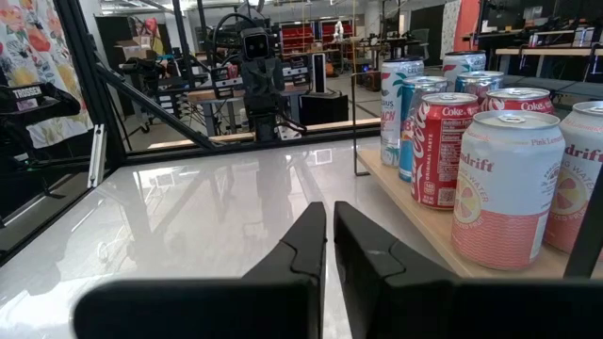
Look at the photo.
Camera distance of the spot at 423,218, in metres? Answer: 0.33 metres
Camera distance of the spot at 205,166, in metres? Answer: 0.68 metres
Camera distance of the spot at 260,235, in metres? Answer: 0.41 metres
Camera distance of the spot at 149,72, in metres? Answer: 2.02 metres
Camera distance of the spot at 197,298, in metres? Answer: 0.03 metres
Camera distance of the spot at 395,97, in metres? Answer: 0.42 metres
